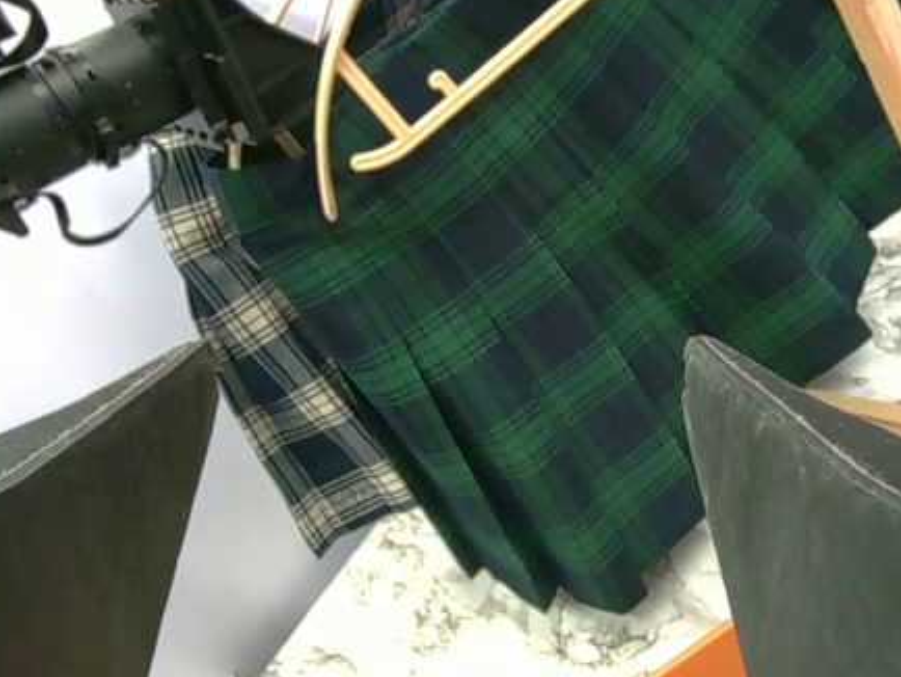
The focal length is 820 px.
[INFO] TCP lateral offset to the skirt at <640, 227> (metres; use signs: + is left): -0.12
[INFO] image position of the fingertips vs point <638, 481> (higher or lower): higher
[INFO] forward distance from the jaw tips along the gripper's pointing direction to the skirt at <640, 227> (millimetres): 289
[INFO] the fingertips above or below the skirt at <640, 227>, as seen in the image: below
